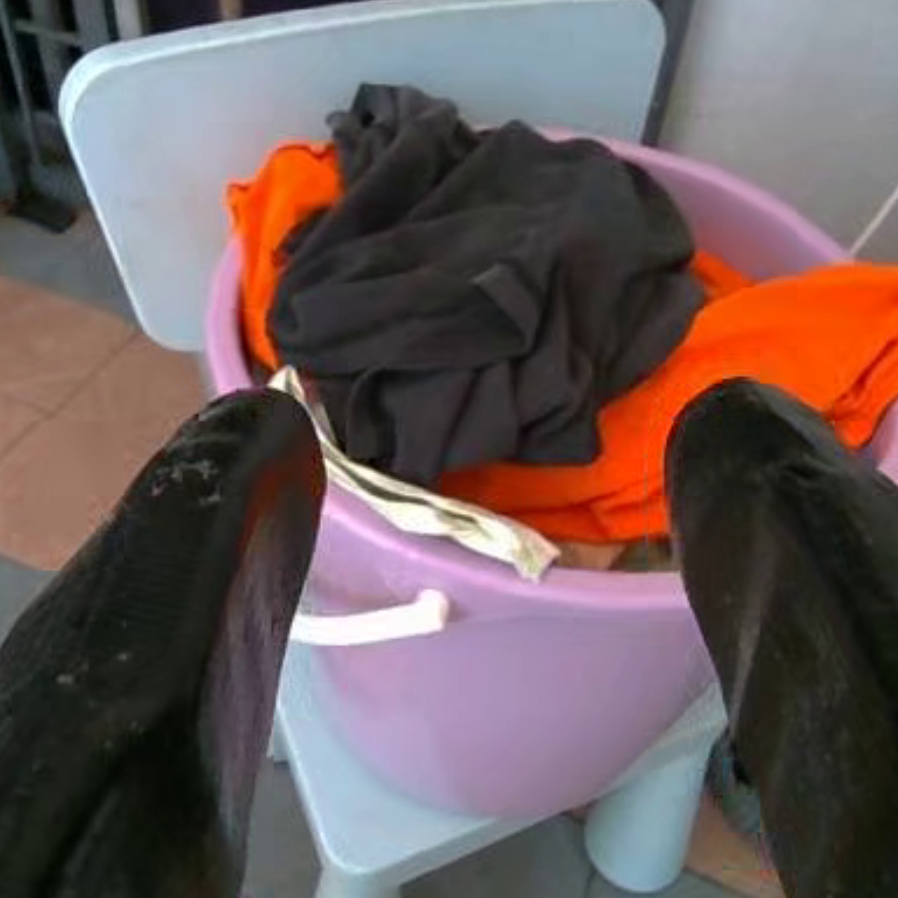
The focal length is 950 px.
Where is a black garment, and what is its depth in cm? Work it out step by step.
Pixel: (494, 279)
Edges: (289, 249), (663, 359)
Apparent size = √((663 - 289)² + (359 - 249)²) = 390 px
Real size ≈ 16.4 cm
Distance = focal length · real size / apparent size = 950 · 16.4 / 390 = 39.9 cm
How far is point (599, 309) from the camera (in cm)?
37.9
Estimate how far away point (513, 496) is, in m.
0.376
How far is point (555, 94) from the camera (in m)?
0.604
